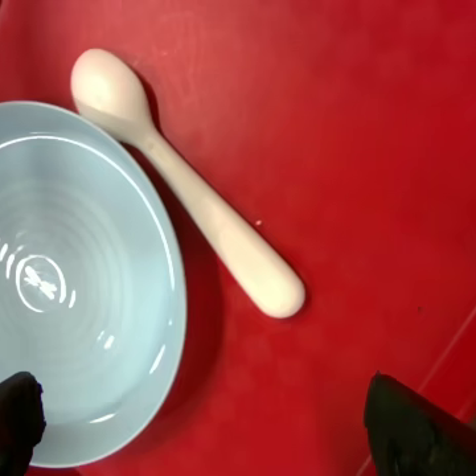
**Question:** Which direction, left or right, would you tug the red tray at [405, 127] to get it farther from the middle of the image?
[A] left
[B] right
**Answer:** B

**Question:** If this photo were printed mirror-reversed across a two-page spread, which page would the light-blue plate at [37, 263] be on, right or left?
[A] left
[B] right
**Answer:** B

